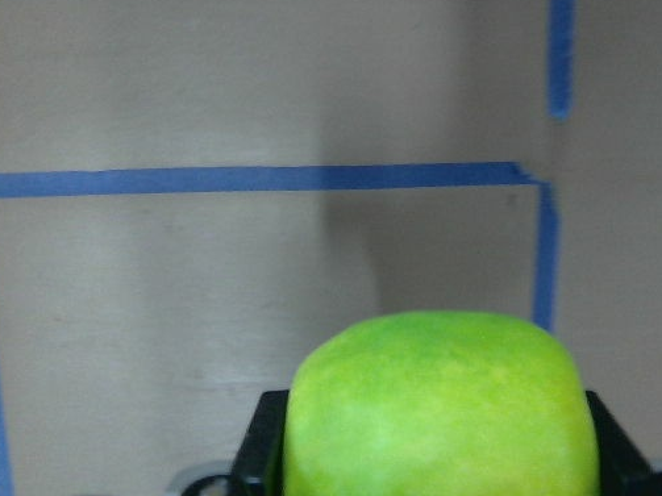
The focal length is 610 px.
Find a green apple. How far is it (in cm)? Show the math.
Position in the image: (419, 408)
Endpoints: (288, 409), (587, 409)
Size in pixels = 587 - 288 = 299 px
Actual size ≈ 6.6 cm
Depth = focal length · actual size / size in pixels = 610 · 6.6 / 299 = 13.5 cm
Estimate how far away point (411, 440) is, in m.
0.120
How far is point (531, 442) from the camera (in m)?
0.122
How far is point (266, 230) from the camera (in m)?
0.249
